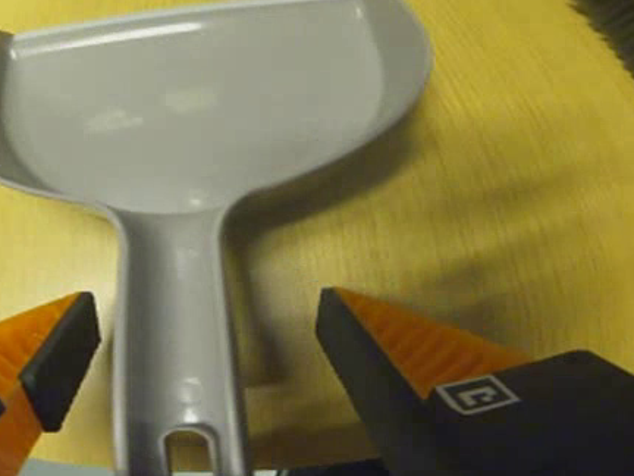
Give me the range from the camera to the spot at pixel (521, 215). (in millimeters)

about 194 millimeters

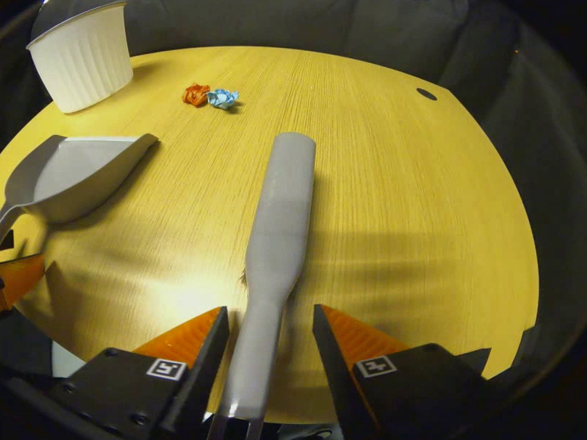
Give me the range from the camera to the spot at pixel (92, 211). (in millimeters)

about 182 millimeters

